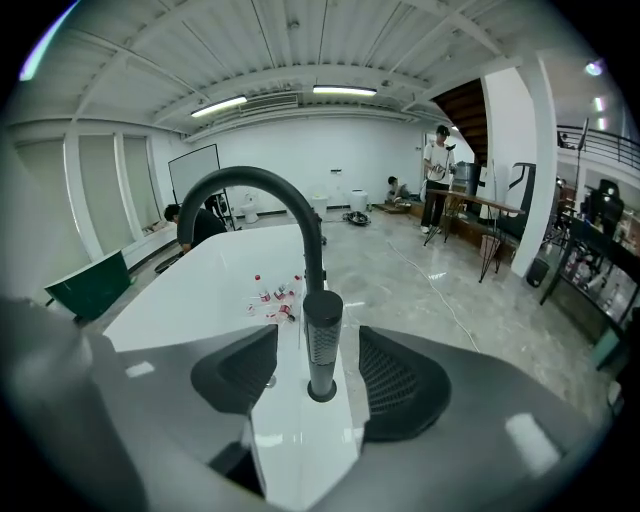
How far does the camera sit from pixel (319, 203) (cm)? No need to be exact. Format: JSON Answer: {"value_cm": 370}
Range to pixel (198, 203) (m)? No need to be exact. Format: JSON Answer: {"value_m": 0.16}
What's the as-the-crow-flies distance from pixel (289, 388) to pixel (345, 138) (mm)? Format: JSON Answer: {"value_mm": 4767}
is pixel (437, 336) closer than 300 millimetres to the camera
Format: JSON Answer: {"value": false}
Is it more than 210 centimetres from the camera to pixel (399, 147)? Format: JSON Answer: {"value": true}
